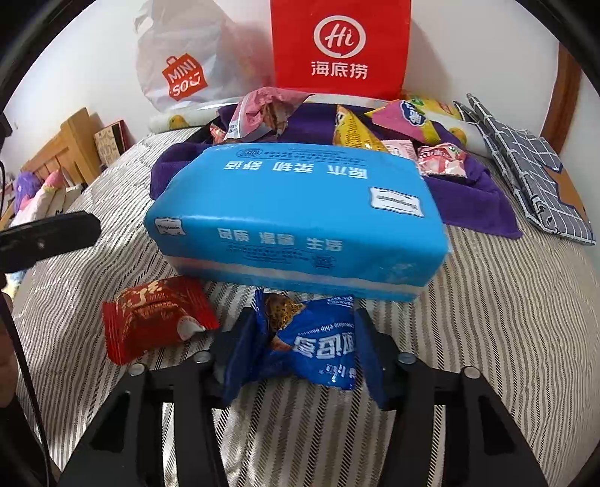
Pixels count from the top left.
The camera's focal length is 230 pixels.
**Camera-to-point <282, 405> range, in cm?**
9.6 cm

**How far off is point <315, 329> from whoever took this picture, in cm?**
10.5 cm

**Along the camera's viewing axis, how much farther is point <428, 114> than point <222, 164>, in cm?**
16.1 cm

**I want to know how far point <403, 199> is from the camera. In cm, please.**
10.2 cm

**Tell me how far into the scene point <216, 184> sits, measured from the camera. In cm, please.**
10.9 cm

